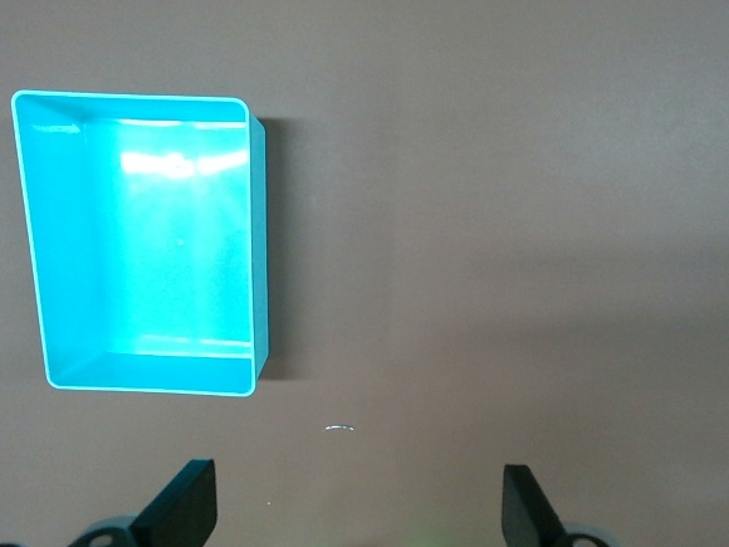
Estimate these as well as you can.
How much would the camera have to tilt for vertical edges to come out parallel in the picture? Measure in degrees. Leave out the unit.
81

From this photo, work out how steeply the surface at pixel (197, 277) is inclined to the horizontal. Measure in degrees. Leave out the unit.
0

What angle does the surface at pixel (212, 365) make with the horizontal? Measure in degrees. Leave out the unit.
84

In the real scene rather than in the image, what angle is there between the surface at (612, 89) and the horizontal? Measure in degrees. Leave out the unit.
0

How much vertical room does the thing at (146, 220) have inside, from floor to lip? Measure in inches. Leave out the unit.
4

